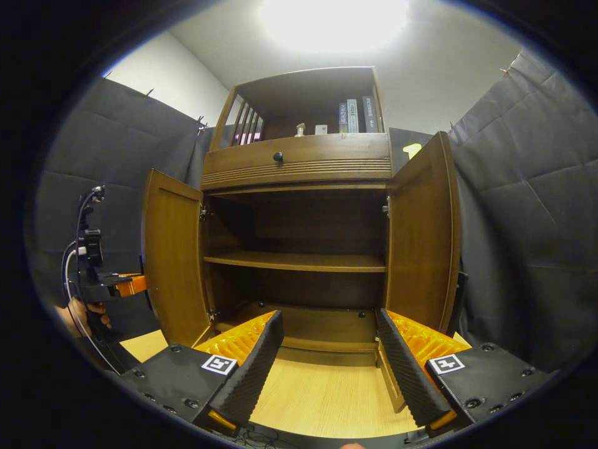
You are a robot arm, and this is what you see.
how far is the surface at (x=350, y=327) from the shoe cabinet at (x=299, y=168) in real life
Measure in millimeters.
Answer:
644
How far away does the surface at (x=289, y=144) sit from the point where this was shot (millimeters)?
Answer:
497
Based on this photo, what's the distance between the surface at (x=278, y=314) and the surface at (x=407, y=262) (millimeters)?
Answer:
269
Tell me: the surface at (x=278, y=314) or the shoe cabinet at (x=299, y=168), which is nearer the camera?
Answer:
surface at (x=278, y=314)
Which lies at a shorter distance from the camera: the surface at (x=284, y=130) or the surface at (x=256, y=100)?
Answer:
surface at (x=256, y=100)
